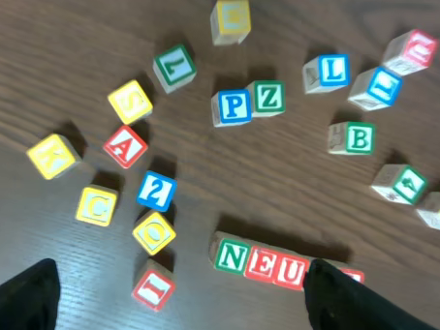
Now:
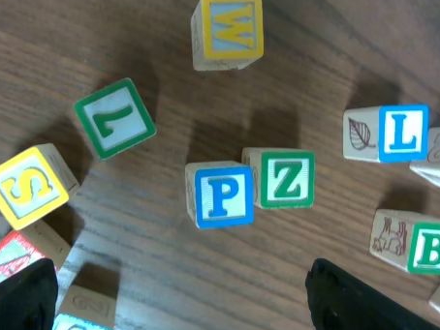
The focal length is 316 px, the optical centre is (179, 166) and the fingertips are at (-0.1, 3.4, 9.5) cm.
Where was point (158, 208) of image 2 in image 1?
[197, 124]
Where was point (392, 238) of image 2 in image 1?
[337, 136]
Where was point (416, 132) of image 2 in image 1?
[341, 69]
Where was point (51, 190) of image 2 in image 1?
[143, 103]
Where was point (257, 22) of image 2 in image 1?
[246, 12]
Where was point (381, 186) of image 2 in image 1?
[331, 111]
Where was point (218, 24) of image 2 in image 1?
[226, 15]
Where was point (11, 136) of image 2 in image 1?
[114, 83]
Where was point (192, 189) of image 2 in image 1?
[216, 105]
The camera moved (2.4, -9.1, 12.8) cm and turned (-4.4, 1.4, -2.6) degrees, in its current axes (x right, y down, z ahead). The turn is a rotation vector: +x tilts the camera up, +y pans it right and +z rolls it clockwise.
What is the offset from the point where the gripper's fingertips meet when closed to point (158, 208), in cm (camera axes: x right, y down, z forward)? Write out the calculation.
Match in image 1: (197, 124)
Lens distortion: small
Without the rotation = (197, 124) rotated by (4.4, -1.4, 2.6) degrees = (192, 100)
Parallax in y = 100 − 208 = -108 px
Pixels from centre = 100 − 166 = -66 px
Depth = (focal length × move down − pixels from centre × move ahead) ÷ parallax = (316 × (-9.1) − (-66) × 12.8) ÷ (-108) = (-2875.6 − (-844.8)) ÷ (-108) = -2030.8 ÷ (-108) = 18.8 cm
Right of the camera = (x − centre x) × depth ÷ focal length = (158 − 179) × 18.8 ÷ 316 = -1.2 cm
Down from the camera = (y − centre y) × depth ÷ focal length = (208 − 166) × 18.8 ÷ 316 = 2.5 cm
Offset = (right, down, depth) − fingertips = (-1.2, 2.5, 18.8) − (-0.1, 3.4, 9.5) = (-1.1, -0.9, 9.3) cm
Between the fingers? no
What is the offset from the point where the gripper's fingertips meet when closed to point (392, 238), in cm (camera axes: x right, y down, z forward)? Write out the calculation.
Match in image 1: (337, 136)
Lens distortion: small
Without the rotation = (337, 136) rotated by (4.4, -1.4, 2.6) degrees = (331, 119)
Parallax in y = 119 − 238 = -119 px
Pixels from centre = 119 − 166 = -47 px
Depth = (focal length × move down − pixels from centre × move ahead) ÷ parallax = (316 × (-9.1) − (-47) × 12.8) ÷ (-119) = (-2875.6 − (-601.6)) ÷ (-119) = -2274 ÷ (-119) = 19.1 cm
Right of the camera ≈ 13.0 cm
Down from the camera ≈ 4.4 cm
Offset = (right, down, depth) − fingertips = (13.0, 4.4, 19.1) − (-0.1, 3.4, 9.5) = (13.1, 1.0, 9.6) cm
Between the fingers? no
